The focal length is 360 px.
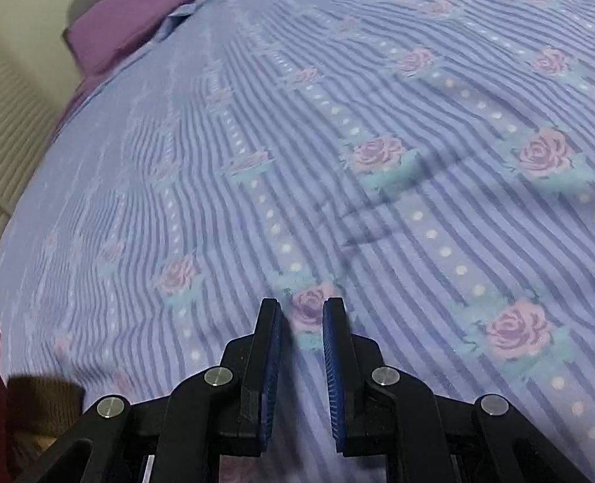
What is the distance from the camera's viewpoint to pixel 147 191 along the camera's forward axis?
28.0 cm

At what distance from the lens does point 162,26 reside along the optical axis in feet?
2.790

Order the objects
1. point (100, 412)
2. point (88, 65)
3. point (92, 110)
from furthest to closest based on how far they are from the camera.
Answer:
point (88, 65), point (92, 110), point (100, 412)

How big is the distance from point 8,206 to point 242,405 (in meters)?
1.393

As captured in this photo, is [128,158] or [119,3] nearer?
[128,158]

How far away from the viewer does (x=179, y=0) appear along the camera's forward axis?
0.887 m

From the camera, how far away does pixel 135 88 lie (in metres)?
0.559

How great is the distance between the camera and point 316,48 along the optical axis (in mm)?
284

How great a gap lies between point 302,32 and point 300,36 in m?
0.014

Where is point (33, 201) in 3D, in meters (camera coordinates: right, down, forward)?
(-0.503, -0.065, 0.535)

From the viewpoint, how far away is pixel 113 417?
6.6 centimetres

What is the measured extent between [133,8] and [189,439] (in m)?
1.765

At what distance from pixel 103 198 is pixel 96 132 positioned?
0.283 meters

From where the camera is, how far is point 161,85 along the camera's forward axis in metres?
0.463

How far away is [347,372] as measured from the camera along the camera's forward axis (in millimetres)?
85

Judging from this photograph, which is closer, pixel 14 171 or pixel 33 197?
pixel 33 197

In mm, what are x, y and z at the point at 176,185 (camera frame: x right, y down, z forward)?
(-93, -42, 259)

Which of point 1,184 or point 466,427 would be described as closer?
point 466,427

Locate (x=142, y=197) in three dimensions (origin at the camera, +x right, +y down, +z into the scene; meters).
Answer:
(-0.130, -0.035, 0.276)

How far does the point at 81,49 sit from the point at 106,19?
181 mm

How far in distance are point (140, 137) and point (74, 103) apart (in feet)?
2.766

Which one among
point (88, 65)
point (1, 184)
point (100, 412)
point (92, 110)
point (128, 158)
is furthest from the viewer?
point (88, 65)

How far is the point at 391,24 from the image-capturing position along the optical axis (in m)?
0.254
